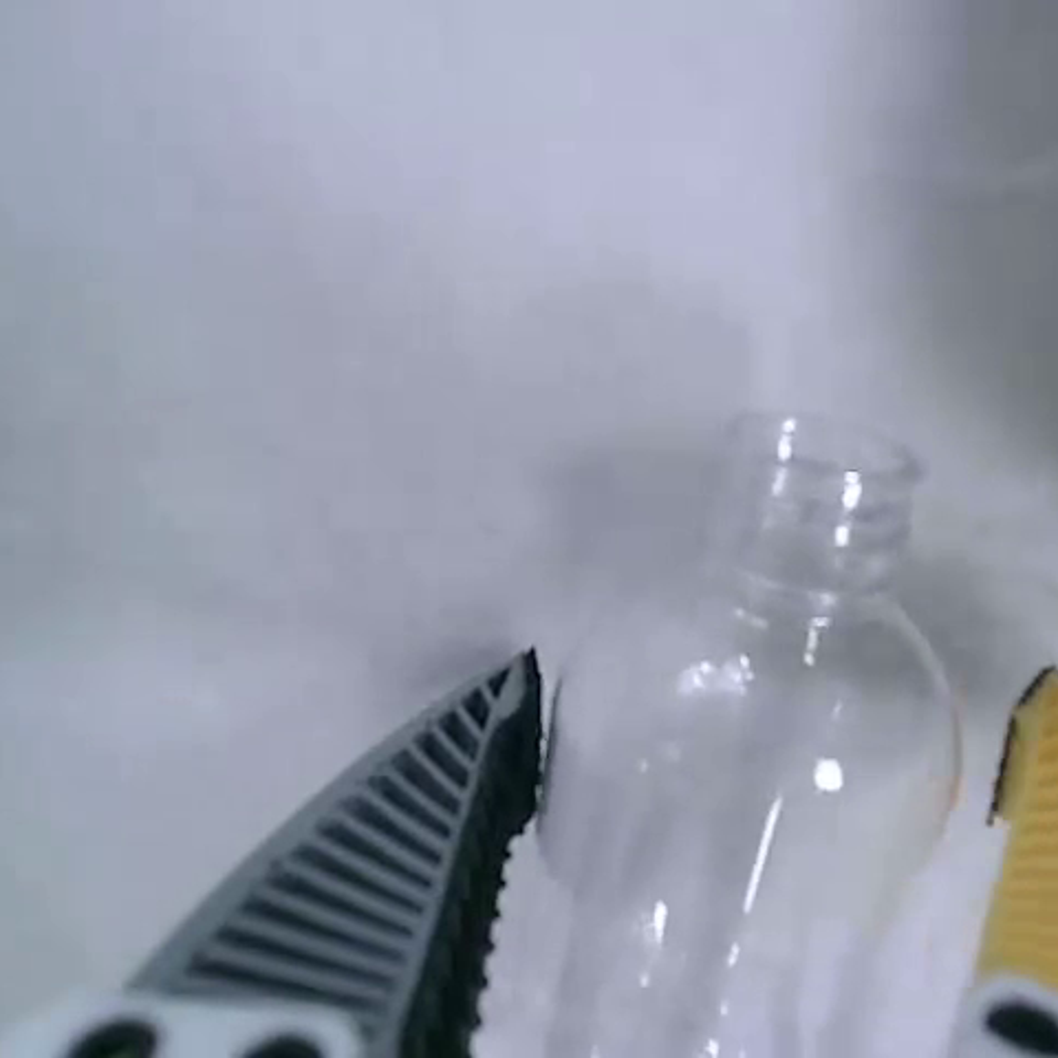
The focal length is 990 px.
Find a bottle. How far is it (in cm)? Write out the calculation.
Pixel: (754, 748)
Edges: (552, 736), (957, 736)
Span in pixels = 957 - 552 = 405 px
Physical span ≈ 5.1 cm
Depth = focal length · physical span / span in pixels = 990 · 5.1 / 405 = 12.5 cm
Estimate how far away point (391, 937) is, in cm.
8.4
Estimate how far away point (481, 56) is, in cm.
9.7
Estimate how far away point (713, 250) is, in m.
0.104
